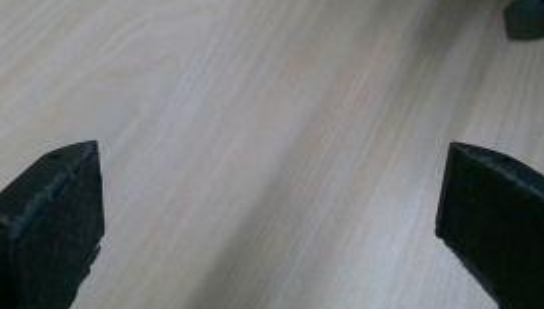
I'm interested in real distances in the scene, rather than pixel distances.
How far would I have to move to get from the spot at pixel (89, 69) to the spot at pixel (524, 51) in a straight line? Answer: 22.4 centimetres
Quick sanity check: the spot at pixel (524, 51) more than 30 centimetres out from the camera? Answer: nope
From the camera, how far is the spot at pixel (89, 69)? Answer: 19.0 centimetres
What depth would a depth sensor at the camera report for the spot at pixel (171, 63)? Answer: 20.0 centimetres
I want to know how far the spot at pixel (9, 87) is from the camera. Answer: 17.9 centimetres
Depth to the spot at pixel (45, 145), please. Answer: 17.1 centimetres
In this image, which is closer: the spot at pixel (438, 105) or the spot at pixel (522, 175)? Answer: the spot at pixel (522, 175)
